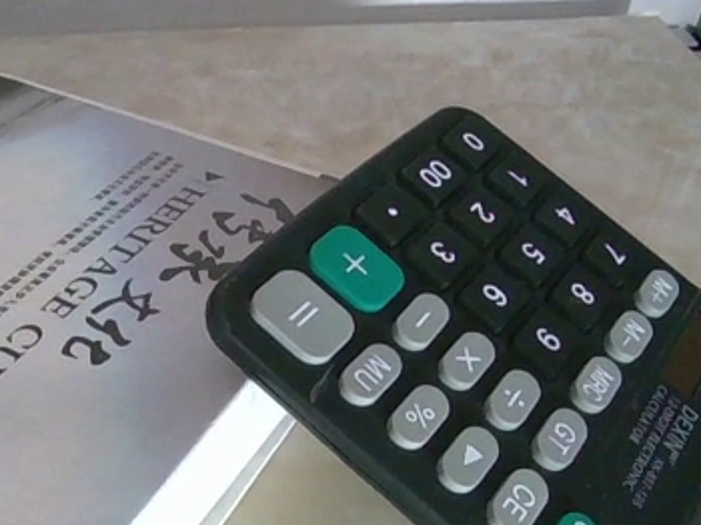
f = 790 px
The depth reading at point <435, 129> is 9.3 inches.
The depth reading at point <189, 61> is 15.5 inches.
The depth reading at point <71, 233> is 8.7 inches.
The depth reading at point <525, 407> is 7.2 inches.
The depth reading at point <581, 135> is 14.1 inches.
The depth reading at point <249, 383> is 7.2 inches.
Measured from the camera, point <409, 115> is 14.3 inches away.
